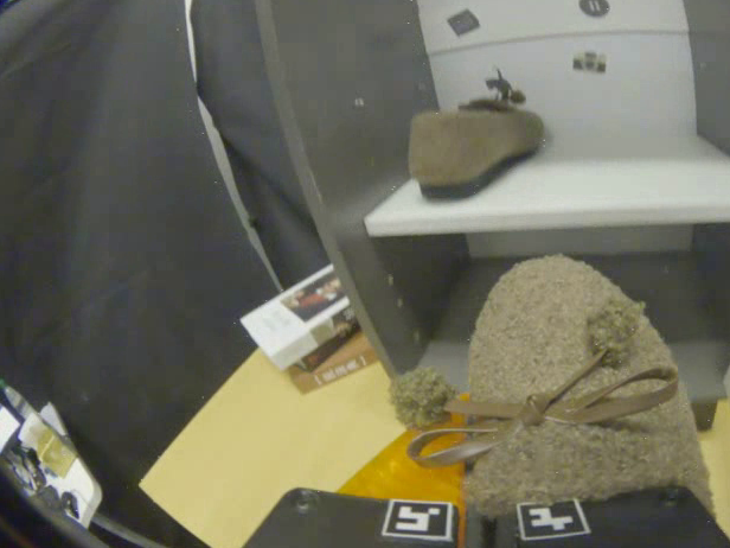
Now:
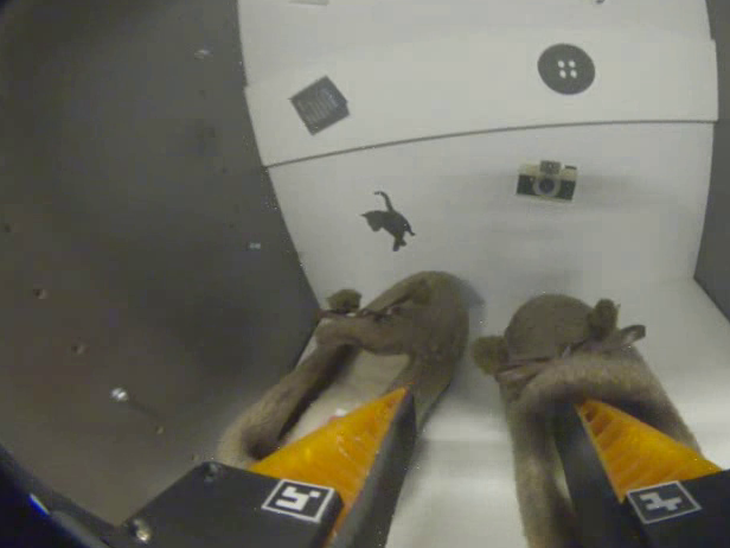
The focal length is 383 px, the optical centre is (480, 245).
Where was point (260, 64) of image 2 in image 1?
[427, 2]
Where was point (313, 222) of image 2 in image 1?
[455, 86]
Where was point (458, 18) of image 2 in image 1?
out of view
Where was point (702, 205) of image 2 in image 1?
[688, 83]
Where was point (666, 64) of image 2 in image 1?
[651, 2]
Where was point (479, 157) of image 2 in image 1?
[550, 49]
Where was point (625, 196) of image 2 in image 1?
[635, 73]
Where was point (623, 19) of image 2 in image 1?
out of view
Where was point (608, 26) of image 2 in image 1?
out of view
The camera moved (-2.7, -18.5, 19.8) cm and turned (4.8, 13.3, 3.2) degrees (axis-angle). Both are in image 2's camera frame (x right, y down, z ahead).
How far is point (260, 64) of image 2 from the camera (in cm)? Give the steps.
Same point in image 1: (427, 2)
Lens distortion: too large to triangulate
Depth by eye ≈ 21.7 cm
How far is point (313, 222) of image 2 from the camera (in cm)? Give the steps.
Same point in image 1: (455, 86)
Lens distortion: too large to triangulate
Depth by eye ≈ 28.8 cm
